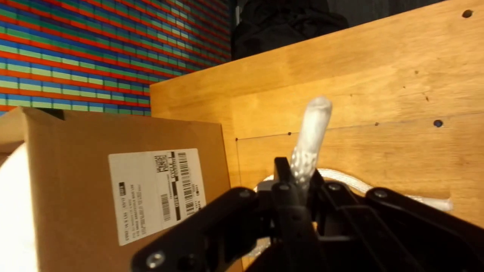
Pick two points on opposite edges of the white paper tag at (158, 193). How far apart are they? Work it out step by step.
Real size: about 9.9 cm
Opposite edges: (153, 151), (163, 229)
Size in pixels = sqrt((163 - 153)^2 + (229 - 151)^2) = 79 px
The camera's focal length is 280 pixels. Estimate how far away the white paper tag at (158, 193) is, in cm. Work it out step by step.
Depth = focal length * real size / size in pixels = 280 * 9.9 / 79 = 35.1 cm
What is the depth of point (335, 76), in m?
0.410
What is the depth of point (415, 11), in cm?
35.7
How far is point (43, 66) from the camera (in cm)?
68.0
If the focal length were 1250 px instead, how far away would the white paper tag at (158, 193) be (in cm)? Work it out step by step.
Depth = focal length * real size / size in pixels = 1250 * 9.9 / 79 = 156.6 cm
